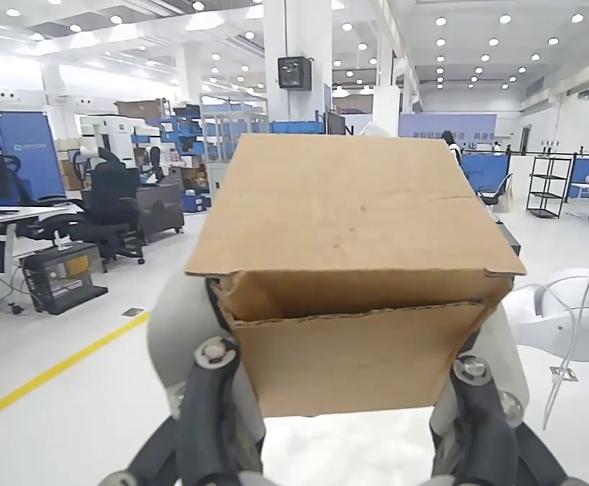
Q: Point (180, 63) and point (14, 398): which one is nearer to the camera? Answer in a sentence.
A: Looking at point (180, 63) and point (14, 398), what sits nearer the lens is point (14, 398).
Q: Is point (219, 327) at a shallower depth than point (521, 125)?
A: yes
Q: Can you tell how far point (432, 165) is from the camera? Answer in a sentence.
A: Looking through the camera, point (432, 165) is about 0.12 metres away.
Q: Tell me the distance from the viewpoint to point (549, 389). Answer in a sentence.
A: The z-distance from the camera to point (549, 389) is 1.52 metres.
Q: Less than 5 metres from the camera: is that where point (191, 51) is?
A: no
